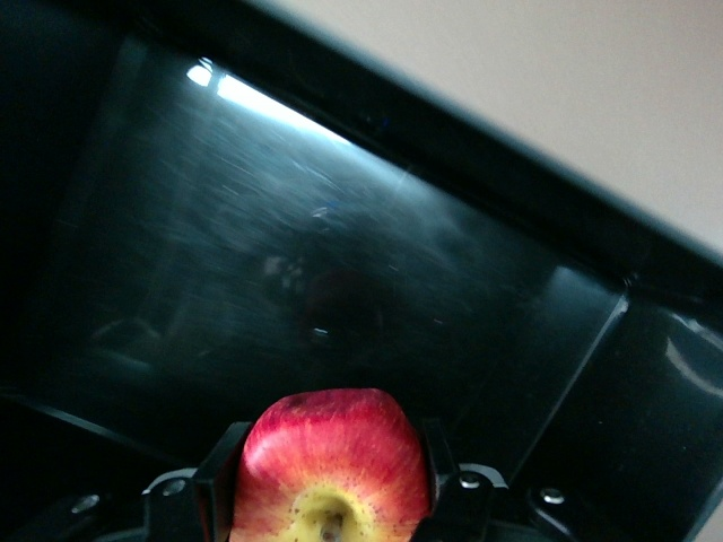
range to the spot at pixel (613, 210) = 17.2 centimeters
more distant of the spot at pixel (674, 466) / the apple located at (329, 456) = the spot at pixel (674, 466)
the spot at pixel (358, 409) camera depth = 13.6 centimeters
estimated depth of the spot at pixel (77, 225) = 23.3 centimeters
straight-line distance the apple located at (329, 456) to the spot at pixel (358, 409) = 1.7 centimeters
